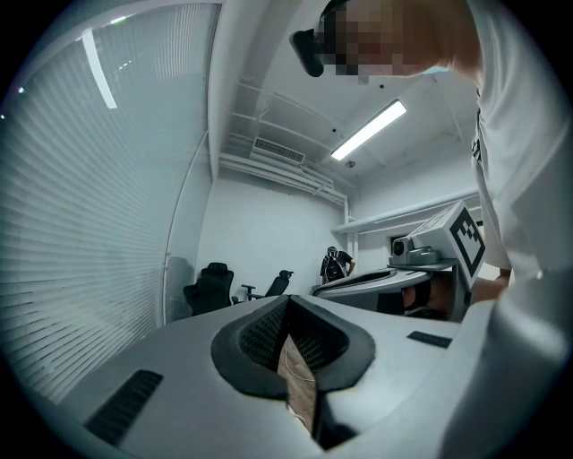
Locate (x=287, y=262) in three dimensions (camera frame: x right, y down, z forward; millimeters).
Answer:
(36, 656, 2541)

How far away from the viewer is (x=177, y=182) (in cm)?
81.4

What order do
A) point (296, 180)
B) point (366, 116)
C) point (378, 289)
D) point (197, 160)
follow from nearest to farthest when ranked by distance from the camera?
point (378, 289), point (197, 160), point (366, 116), point (296, 180)

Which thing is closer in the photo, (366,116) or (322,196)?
(366,116)

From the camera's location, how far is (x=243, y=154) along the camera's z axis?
2.26 metres

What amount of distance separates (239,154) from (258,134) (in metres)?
0.50

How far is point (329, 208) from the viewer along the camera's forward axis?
321.4 centimetres

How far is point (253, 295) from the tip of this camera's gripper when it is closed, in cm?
179.6

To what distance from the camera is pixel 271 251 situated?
244.4cm

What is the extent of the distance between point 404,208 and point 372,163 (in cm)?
126.9

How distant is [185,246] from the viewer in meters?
1.25

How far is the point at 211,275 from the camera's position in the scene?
1900 mm

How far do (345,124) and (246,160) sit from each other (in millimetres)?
1730

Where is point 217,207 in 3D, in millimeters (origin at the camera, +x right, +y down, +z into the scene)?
(-1183, -355, 2154)

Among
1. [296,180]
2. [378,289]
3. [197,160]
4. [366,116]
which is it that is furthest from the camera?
[296,180]

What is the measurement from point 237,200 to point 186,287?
1.69 metres

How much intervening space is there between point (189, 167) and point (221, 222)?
130.1 centimetres

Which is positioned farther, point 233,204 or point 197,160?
point 233,204

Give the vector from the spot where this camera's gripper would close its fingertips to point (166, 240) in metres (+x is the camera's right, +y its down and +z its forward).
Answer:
(-0.865, 0.036, 0.664)

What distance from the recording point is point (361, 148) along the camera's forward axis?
211.3 centimetres

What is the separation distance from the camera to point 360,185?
292.0 centimetres

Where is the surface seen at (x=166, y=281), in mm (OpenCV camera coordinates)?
(-912, 403, 785)

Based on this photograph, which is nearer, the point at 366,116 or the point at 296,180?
the point at 366,116

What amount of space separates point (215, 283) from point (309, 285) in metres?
1.92

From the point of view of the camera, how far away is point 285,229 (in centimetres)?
263.2

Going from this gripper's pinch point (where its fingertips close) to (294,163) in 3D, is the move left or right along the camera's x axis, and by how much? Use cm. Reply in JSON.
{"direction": "right", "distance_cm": 13.3}

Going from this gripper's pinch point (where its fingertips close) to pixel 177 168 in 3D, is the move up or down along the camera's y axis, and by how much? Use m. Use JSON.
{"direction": "up", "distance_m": 0.473}
